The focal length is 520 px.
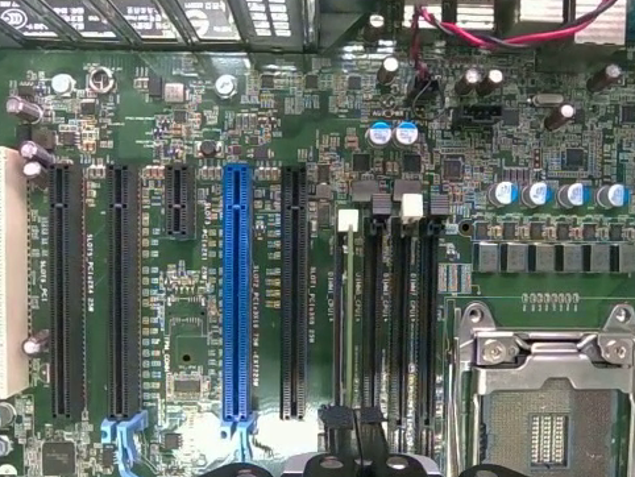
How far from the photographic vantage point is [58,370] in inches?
7.30

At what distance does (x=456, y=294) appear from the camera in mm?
191

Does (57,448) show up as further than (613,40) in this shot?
Yes

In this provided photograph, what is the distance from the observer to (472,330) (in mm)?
189

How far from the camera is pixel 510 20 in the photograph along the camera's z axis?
171mm

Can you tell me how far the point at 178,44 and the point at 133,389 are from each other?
12.5cm

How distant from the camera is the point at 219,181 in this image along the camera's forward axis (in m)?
0.192

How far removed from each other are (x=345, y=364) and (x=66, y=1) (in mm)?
148

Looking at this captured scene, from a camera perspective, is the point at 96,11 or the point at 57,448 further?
the point at 57,448

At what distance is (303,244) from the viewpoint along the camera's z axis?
0.618 ft

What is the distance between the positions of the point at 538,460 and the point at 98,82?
21.4 cm

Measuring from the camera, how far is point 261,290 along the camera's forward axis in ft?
0.626

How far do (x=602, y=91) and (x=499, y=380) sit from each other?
0.114 m

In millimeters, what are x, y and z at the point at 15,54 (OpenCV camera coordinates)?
(-109, -66, 192)

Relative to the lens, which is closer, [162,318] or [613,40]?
[613,40]

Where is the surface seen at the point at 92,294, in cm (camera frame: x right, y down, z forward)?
(-8.2, 2.1, 19.0)

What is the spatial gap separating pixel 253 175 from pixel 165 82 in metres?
0.047

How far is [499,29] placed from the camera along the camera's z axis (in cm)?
17.9

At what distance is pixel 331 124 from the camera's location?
0.629ft

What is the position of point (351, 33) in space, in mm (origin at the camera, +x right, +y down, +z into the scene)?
(12, -74, 191)

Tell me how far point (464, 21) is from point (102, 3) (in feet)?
0.378
